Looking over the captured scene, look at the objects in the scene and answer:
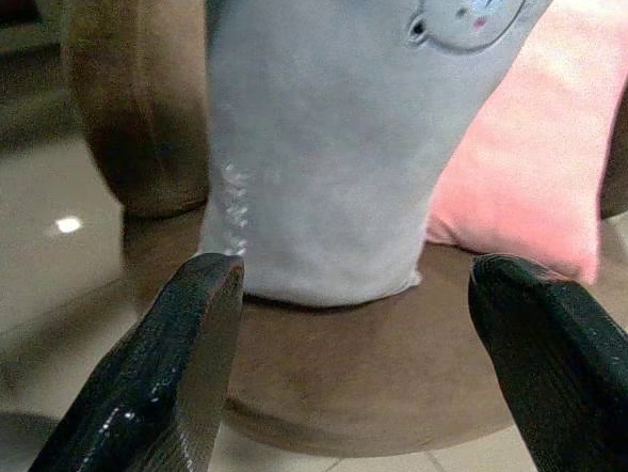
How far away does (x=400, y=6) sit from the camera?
265mm

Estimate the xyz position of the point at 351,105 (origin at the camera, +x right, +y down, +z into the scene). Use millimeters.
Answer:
(27, -94, 311)

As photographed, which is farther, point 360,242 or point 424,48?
point 360,242

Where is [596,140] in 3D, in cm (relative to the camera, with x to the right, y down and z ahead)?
(34.6, -11.7, 52.2)

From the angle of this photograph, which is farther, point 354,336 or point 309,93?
point 354,336

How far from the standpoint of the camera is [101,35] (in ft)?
1.516

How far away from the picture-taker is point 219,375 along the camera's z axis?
79mm

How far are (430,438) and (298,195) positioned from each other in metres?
0.311

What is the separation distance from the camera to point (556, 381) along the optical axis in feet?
0.222

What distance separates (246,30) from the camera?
11.54 inches

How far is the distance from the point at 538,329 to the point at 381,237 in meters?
0.346

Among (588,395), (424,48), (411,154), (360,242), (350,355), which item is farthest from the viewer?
(350,355)

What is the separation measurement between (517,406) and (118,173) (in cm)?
52.9

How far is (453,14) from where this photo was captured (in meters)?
0.269

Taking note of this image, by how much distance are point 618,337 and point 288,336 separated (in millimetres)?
451

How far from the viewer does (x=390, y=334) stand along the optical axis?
50.1cm

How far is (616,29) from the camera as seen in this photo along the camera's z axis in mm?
540

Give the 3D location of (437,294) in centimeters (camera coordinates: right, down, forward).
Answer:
(15.2, 7.1, 53.3)

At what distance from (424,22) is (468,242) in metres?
0.340

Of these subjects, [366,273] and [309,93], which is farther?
[366,273]

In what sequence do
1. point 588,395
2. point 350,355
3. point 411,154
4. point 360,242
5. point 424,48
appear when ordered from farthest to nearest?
point 350,355, point 360,242, point 411,154, point 424,48, point 588,395

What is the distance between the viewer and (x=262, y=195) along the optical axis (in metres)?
0.376

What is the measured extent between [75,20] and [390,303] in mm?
467
